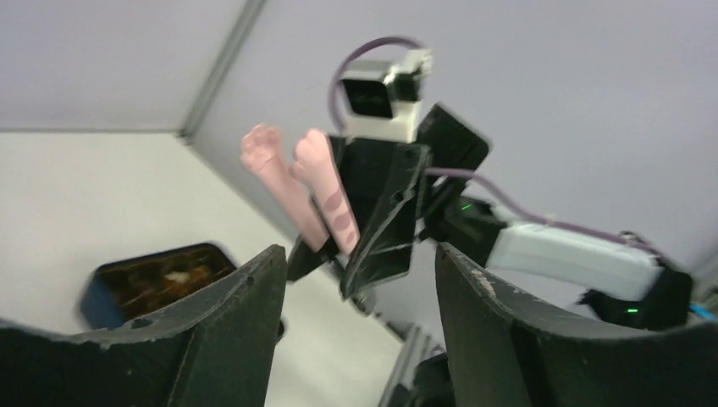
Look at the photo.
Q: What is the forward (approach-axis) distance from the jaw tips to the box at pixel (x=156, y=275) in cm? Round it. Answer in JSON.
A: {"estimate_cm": 15}
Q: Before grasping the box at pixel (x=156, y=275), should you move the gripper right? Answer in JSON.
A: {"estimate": false}
